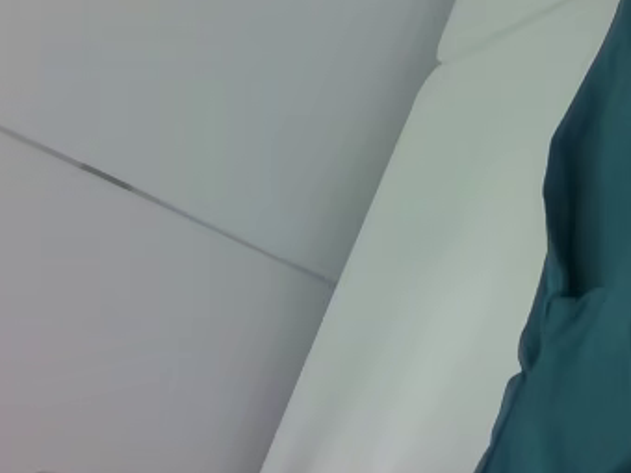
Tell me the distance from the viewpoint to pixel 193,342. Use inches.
38.4 inches
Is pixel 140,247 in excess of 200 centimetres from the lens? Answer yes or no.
no
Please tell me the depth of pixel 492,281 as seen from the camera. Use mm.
683 millimetres
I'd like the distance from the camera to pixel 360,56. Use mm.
1012 millimetres
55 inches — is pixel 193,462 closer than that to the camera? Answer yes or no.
yes
